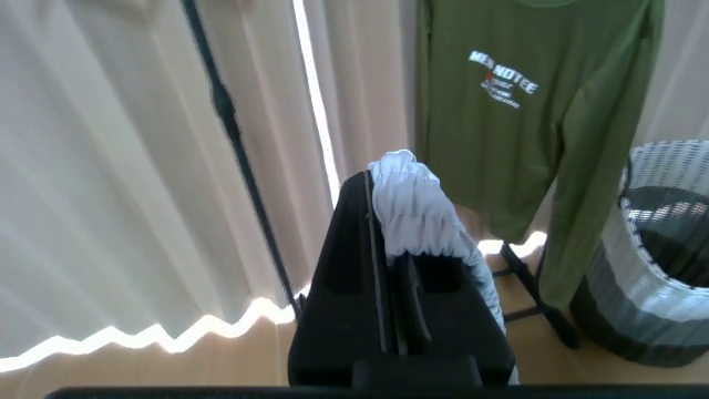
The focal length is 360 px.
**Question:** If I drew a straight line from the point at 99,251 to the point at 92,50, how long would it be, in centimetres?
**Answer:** 57.1 cm.

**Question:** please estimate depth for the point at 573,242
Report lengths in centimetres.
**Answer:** 70.8 cm.

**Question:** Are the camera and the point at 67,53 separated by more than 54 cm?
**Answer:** Yes.

